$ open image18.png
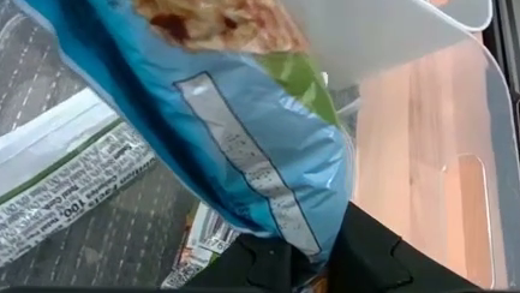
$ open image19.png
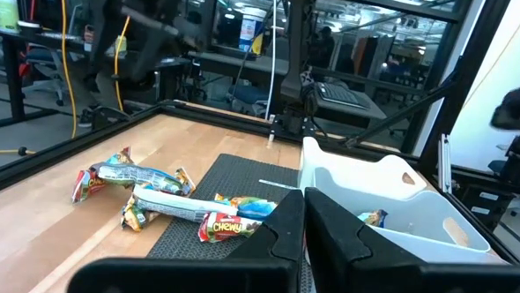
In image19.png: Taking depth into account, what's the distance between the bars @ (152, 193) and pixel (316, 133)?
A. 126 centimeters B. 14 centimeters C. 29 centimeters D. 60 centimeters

D.

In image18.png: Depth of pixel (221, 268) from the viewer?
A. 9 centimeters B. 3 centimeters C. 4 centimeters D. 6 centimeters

D.

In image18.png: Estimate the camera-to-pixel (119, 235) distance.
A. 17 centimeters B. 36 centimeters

A.

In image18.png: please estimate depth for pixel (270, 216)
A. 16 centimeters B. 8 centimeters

B.

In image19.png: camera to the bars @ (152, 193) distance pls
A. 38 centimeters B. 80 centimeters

A.

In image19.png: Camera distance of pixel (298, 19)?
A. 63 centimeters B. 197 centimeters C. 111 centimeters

A.

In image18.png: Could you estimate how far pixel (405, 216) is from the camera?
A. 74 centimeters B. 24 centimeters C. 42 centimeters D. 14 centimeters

B.

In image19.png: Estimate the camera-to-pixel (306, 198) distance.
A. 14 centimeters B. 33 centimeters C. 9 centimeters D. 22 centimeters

C.

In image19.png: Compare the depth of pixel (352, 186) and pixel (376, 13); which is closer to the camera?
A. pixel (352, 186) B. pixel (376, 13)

A.

